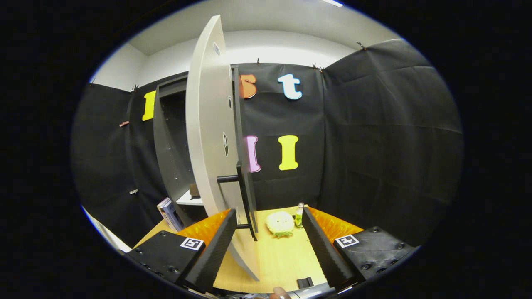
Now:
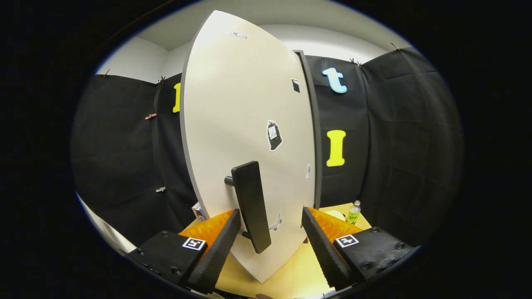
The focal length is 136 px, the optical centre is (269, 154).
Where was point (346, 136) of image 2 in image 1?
[299, 141]
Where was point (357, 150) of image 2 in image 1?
[311, 153]
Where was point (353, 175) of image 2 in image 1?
[308, 178]
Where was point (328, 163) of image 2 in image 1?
[281, 167]
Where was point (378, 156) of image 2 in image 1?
[334, 159]
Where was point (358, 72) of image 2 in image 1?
[318, 77]
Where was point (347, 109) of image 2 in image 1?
[301, 114]
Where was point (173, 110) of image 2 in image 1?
[143, 119]
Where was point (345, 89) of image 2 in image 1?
[299, 95]
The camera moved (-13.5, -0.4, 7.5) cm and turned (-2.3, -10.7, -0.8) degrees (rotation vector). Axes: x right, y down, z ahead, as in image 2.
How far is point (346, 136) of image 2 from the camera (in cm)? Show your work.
Match in image 1: (299, 141)
Lens distortion: too large to triangulate
Estimated depth ≈ 80.2 cm
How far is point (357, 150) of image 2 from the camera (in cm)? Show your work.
Match in image 1: (311, 153)
Lens distortion: too large to triangulate
Estimated depth ≈ 80.3 cm
